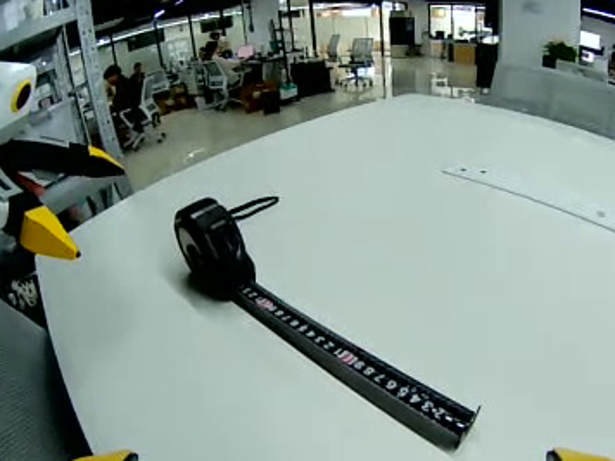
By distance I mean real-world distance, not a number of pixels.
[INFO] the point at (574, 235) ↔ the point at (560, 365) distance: 8.5 inches
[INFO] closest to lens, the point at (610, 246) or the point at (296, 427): the point at (296, 427)
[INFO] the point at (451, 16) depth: 206.4 inches
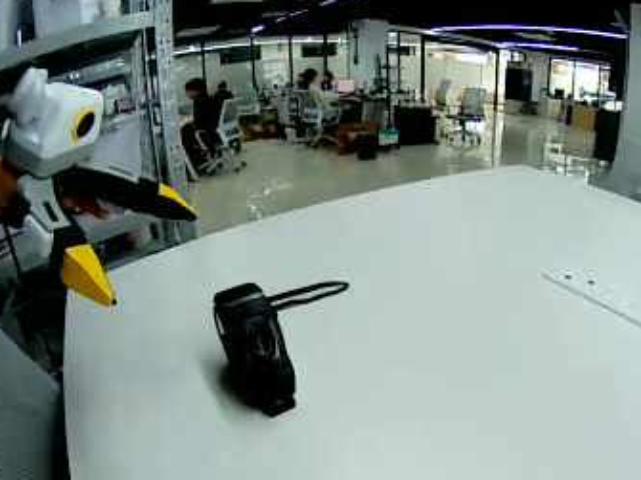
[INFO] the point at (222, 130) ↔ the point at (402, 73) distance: 122.1 inches
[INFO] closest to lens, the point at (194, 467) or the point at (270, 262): the point at (194, 467)
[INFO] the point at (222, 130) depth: 169.4 inches
